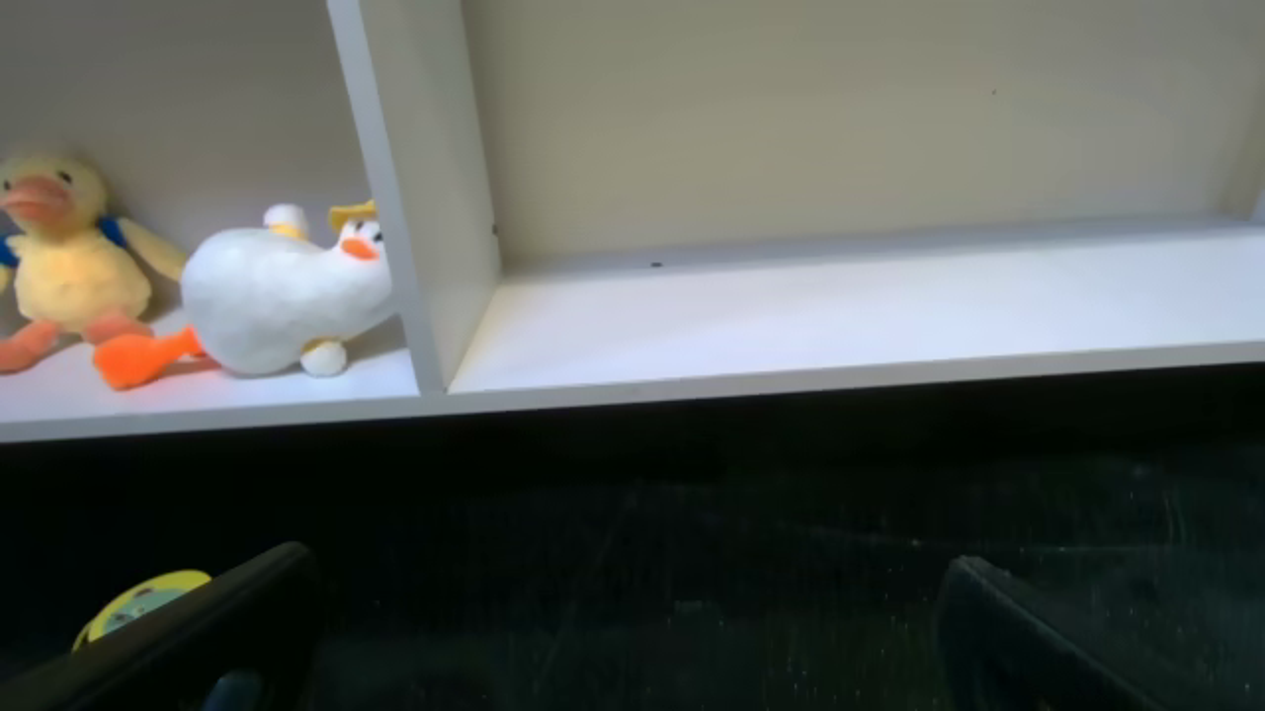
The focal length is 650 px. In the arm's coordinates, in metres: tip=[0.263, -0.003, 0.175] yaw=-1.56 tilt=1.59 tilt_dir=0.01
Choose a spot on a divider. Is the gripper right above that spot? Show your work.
Divider: at (414, 198)
Where the gripper would land: below the image
Offset right in the image ≈ -0.100 m
Offset up in the image ≈ 0.216 m
Image right, in the arm's axes = (cos(yaw), sin(yaw)) = (cos(-1.56), sin(-1.56)) = (0.011, -1.000)
Image up, in the arm's axes = (-sin(yaw), cos(yaw)) = (1.000, 0.011)
Move = offset right × image right + offset up × image up = -0.100 × (0.011, -1.000) + 0.216 × (1.000, 0.011) = (0.215, 0.102) m
Goal = tip + move = (0.263, -0.003) + (0.215, 0.102) = (0.478, 0.099) m
Length of the move = √(0.215² + 0.102²) = 0.238 m
Lined up (within 0.02 m)? 0.238 ≥ 0.02, so no
